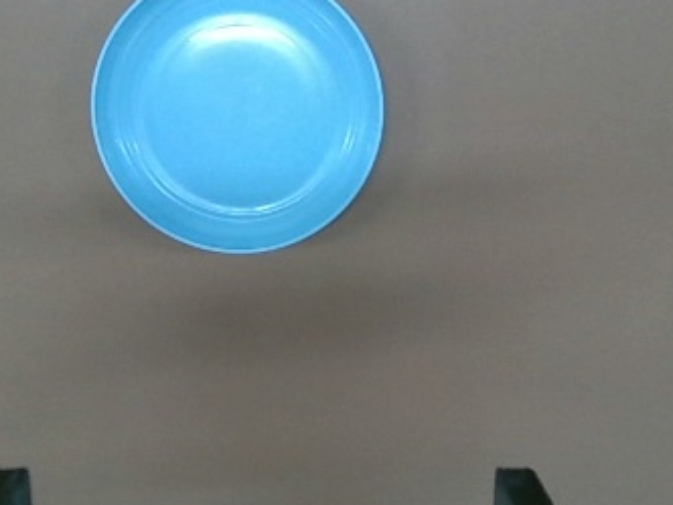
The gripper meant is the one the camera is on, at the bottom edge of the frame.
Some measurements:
> Is the blue plate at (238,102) at a distance of less than 90 centimeters from the tips of the gripper fingers? Answer yes or no.
Yes
